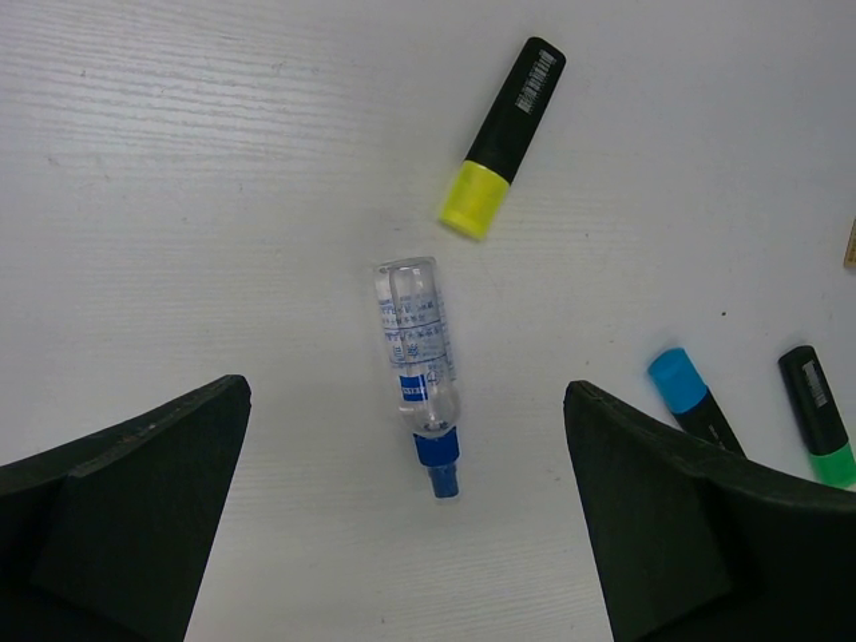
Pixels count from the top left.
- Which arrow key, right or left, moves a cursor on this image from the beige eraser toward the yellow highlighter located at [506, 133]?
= left
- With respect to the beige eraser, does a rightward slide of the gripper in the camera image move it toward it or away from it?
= toward it
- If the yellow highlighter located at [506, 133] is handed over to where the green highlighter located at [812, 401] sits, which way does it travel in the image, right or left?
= right
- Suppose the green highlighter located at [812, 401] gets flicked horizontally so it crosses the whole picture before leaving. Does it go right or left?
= left
